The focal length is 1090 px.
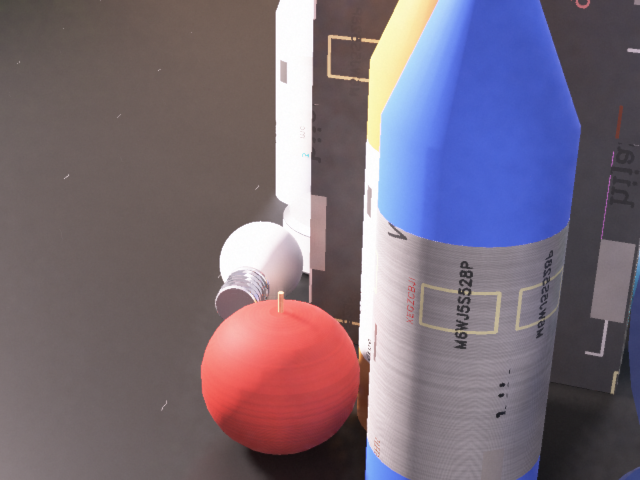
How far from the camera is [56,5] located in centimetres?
137.8

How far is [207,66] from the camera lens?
3.741ft

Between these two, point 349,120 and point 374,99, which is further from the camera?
point 349,120

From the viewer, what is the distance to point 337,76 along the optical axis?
564 mm

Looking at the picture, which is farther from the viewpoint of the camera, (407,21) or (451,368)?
(407,21)

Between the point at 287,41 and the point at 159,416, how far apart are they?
31.2cm

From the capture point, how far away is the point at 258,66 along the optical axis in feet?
3.752

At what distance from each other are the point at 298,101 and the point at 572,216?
27.8cm

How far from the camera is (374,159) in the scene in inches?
19.32

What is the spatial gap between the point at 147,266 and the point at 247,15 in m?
0.700

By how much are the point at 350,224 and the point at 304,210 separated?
4.76 inches

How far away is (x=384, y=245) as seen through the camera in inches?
16.69

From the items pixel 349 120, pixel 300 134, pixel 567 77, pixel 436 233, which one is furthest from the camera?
pixel 300 134

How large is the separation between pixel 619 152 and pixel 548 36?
153 millimetres

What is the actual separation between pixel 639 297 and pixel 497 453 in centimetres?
8.4

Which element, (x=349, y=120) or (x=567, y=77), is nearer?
(x=567, y=77)

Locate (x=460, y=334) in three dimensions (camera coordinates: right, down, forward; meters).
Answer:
(0.054, 0.036, 0.414)

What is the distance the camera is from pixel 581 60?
0.519 m

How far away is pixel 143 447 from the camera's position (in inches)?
21.02

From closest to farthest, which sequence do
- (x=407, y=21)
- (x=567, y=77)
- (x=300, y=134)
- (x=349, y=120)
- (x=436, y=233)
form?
(x=436, y=233) < (x=407, y=21) < (x=567, y=77) < (x=349, y=120) < (x=300, y=134)

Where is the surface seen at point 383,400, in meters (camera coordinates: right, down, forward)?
(0.026, 0.066, 0.449)

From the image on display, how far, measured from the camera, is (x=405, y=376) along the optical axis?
433 millimetres

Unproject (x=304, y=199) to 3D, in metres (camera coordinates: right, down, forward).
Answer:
(-0.010, -0.027, 0.731)
